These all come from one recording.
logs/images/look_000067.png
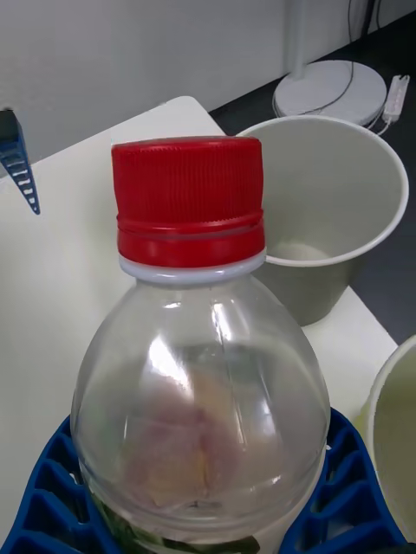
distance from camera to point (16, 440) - 50 centimetres
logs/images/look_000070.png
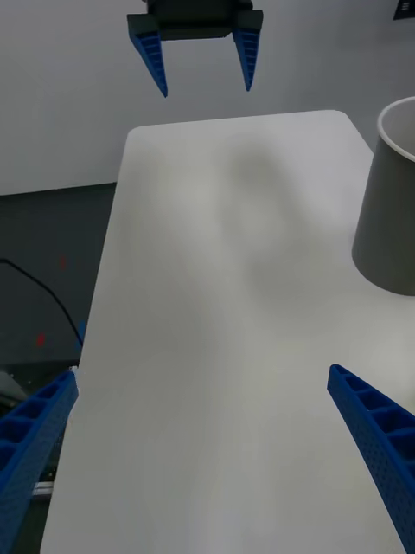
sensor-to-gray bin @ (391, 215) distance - 45 centimetres
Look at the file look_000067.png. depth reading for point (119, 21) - 143 centimetres
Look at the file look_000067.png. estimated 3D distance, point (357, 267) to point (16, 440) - 53 centimetres
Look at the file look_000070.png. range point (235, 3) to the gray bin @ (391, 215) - 34 centimetres
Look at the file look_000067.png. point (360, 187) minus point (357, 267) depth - 7 centimetres
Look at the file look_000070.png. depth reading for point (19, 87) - 162 centimetres
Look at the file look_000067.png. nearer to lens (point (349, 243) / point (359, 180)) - point (359, 180)
